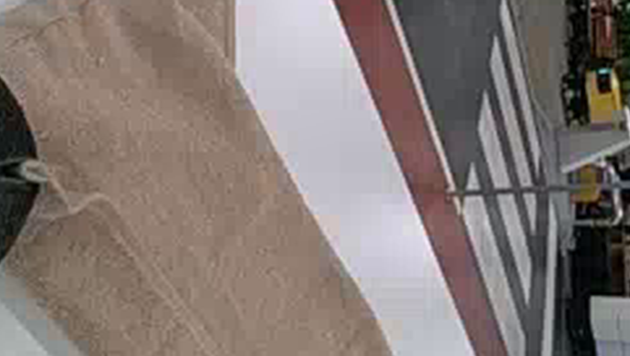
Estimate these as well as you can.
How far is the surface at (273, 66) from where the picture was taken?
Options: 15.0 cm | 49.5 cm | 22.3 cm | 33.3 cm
49.5 cm

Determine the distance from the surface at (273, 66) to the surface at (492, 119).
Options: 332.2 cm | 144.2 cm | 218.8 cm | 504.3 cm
504.3 cm

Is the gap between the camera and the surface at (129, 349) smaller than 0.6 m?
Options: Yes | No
Yes

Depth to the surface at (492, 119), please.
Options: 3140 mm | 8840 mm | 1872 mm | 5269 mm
5269 mm

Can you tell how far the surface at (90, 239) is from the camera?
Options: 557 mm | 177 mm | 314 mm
314 mm

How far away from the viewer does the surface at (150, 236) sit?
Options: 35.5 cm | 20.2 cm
35.5 cm

